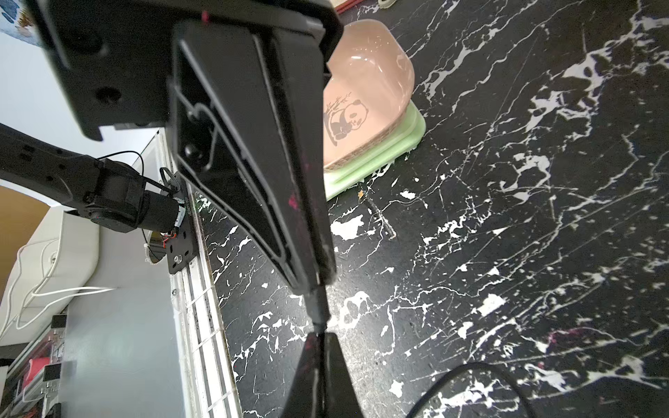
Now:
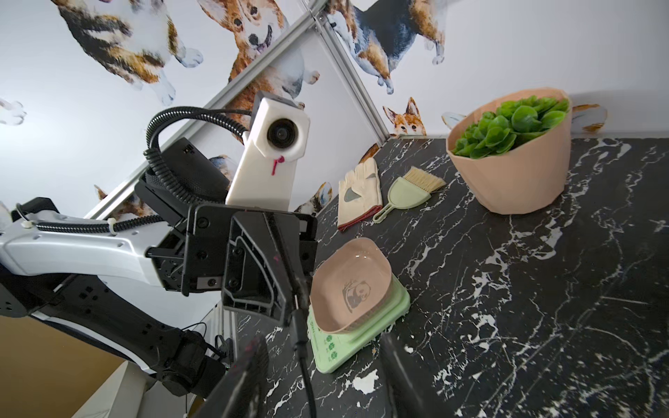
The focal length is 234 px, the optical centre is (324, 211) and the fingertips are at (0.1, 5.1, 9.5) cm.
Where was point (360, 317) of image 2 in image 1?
[352, 151]
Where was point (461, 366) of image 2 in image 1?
[479, 218]
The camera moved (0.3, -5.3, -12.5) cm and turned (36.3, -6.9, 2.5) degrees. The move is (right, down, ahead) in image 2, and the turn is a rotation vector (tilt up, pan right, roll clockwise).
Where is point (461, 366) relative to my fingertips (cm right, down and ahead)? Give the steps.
Match in image 1: (479, 218)
Lens distortion: small
Corrected for the turn = (479, 218) rotated by (-36.3, 6.9, -2.5) degrees = (580, 394)
Shift in x = 580 - 461 = 119 px
Pixels from centre = 580 - 324 = 256 px
Depth = (focal length × move right - pixels from centre × move ahead) / shift = (234 × 0.3 - 256 × (-12.5)) / 119 = (70.2 - (-3200)) / 119 = 3270.2 / 119 = 27.5 cm
Right of the camera ≈ 16.1 cm
Down from the camera ≈ 17.0 cm
From the fingertips = (right, down, depth) - fingertips = (16.1, 17.0, 27.5) - (0.1, 5.1, 9.5) = (16.0, 11.9, 18.0) cm
Between the fingers? no
